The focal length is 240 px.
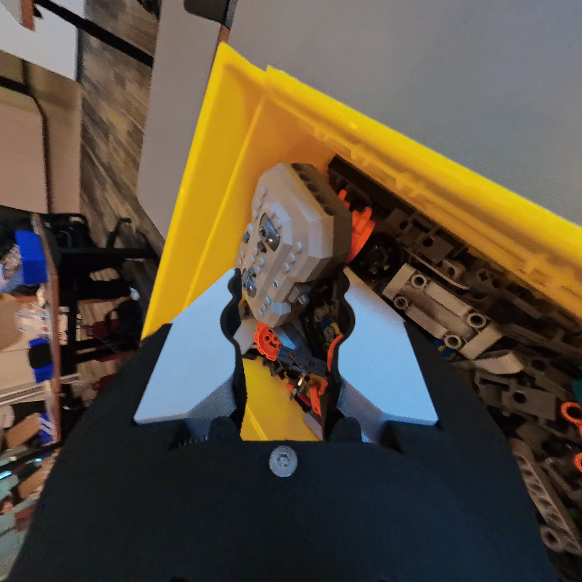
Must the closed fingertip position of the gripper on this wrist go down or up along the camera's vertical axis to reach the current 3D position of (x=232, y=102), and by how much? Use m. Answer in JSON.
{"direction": "up", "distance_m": 0.077}

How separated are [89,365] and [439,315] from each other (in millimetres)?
5800

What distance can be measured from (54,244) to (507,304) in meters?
2.323

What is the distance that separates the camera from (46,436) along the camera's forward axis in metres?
2.471

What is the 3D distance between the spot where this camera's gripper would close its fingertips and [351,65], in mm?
150

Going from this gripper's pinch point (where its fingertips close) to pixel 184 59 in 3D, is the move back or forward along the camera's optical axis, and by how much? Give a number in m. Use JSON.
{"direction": "forward", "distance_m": 0.149}

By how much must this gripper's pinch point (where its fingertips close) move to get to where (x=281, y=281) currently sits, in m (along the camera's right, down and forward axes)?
(-0.005, 0.009, -0.013)

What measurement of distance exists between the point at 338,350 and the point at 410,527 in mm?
44

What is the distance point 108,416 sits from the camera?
6.2 centimetres

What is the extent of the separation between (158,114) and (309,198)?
38.7cm

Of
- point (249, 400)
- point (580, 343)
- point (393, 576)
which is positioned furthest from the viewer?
point (249, 400)

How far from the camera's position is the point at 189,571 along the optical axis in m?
0.038

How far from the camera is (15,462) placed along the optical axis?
1839mm

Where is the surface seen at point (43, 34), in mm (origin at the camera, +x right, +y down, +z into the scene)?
(-2650, -2747, 2614)

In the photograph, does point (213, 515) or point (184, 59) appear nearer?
point (213, 515)

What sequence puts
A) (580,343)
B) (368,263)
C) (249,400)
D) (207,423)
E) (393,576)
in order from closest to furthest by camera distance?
(393,576) < (207,423) < (580,343) < (368,263) < (249,400)

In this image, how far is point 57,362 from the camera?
1.783 m

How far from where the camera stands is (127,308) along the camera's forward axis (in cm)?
246.4

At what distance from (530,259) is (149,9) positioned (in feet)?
9.000

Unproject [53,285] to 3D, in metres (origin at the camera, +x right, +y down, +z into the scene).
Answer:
(-1.399, -0.029, 1.439)

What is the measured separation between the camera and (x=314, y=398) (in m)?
0.207

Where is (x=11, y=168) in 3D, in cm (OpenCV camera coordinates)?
(-548.0, -241.1, 479.0)

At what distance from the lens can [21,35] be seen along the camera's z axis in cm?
253.9

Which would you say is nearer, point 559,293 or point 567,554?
point 559,293

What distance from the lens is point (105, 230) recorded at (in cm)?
306.7

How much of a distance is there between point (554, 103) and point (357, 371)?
0.507 feet

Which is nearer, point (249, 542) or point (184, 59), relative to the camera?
point (249, 542)
